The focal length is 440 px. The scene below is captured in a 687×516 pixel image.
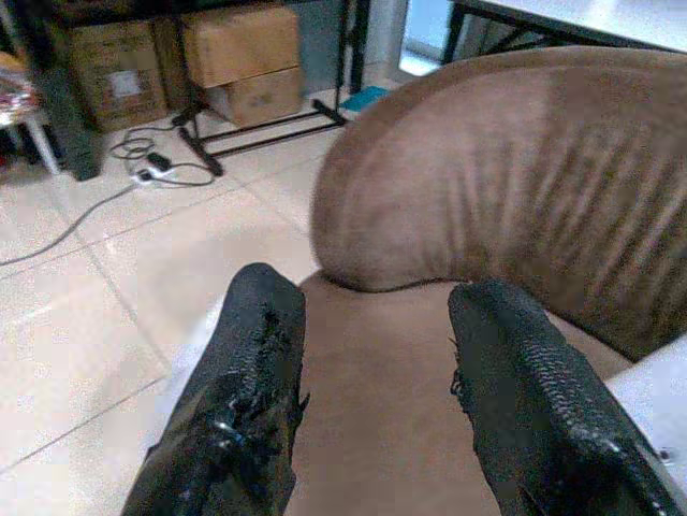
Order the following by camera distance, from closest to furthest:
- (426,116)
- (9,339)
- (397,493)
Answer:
(397,493) < (426,116) < (9,339)

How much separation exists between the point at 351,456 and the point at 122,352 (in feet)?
2.52

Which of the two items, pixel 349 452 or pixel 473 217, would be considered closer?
pixel 349 452

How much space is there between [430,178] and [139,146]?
1.48 m

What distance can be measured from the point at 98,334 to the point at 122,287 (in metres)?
0.16

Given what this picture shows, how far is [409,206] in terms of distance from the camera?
25.84 inches

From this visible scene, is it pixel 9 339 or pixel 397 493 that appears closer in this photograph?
pixel 397 493

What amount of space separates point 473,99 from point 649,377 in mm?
424

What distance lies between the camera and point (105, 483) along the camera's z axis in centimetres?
84.2

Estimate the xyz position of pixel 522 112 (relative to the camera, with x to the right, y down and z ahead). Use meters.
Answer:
(0.261, -0.212, 0.646)

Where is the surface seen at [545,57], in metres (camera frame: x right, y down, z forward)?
(0.304, -0.301, 0.663)

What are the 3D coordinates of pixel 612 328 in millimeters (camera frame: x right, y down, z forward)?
(408, 112, 668)

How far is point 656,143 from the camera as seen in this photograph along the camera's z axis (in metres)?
0.59

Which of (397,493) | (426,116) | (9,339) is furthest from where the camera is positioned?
(9,339)

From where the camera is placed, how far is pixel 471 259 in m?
0.74

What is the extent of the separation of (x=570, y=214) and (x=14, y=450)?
112.1cm

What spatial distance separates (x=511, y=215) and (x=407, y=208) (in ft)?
0.56

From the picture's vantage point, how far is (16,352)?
1.03 meters

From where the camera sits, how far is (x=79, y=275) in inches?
48.01

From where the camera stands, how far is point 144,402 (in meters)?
0.96

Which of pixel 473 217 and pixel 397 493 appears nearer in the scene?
pixel 397 493

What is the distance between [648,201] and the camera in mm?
597

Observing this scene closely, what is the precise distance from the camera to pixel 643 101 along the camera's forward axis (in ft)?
1.97
